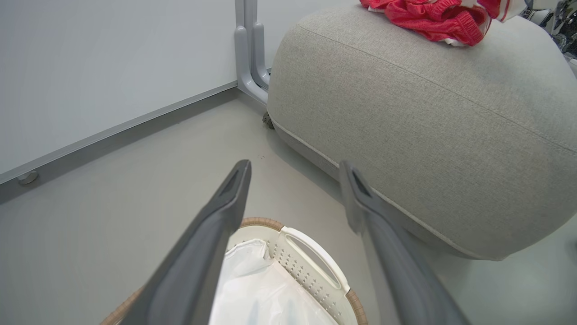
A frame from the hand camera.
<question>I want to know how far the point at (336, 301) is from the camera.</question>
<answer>About 12 in.</answer>
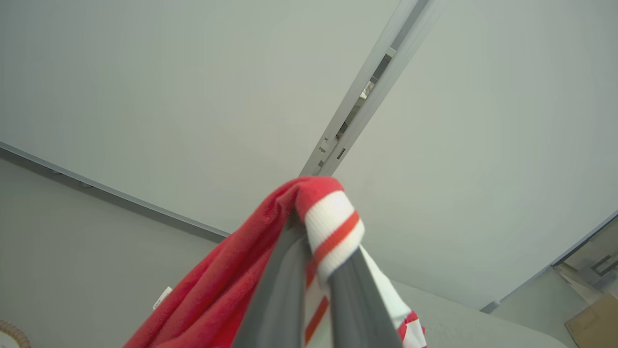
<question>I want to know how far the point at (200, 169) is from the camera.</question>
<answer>About 27 in.</answer>
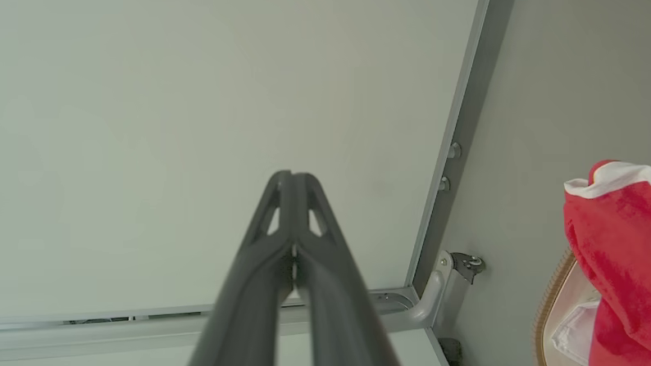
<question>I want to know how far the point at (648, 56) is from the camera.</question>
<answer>About 21 in.</answer>
